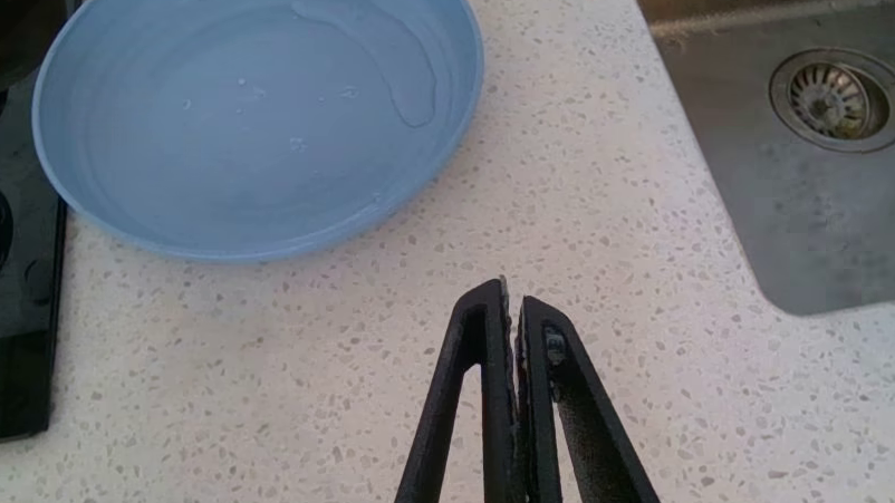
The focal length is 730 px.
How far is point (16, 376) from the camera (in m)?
0.293
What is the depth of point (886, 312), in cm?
28.7
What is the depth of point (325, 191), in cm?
32.5
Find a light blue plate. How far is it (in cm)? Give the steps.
Pixel: (261, 81)
Endpoints: (36, 95), (478, 95)
Size in the image = 478 - 36 = 442 px
Physical size ~ 20.2 cm
Distance from the camera = focal length * physical size / size in the image = 730 * 20.2 / 442 = 33.4 cm
